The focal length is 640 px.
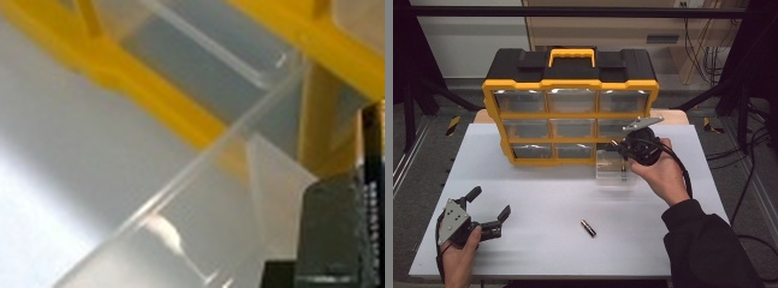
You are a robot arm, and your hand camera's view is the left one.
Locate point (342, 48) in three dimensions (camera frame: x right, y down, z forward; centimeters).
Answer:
(3.9, -2.5, 16.6)

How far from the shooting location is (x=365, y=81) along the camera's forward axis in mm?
166

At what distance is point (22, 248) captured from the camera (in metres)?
0.28

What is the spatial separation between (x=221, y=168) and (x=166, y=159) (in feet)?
0.38

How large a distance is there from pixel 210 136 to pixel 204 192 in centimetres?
9.2

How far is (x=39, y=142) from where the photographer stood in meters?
0.31

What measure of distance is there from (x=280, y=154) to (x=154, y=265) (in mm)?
50

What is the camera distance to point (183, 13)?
0.681 feet

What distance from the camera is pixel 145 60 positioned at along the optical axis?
28.8 cm

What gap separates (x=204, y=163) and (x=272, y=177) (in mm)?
25

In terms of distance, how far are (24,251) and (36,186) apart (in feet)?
0.10

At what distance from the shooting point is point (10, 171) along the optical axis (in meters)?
0.30

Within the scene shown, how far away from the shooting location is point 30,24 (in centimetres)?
31.7

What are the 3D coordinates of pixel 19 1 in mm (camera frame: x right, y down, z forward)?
(-75, -64, 321)

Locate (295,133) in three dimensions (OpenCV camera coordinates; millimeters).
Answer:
(33, -3, 202)

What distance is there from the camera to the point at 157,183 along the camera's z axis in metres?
0.29

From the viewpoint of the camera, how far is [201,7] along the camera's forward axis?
201 mm
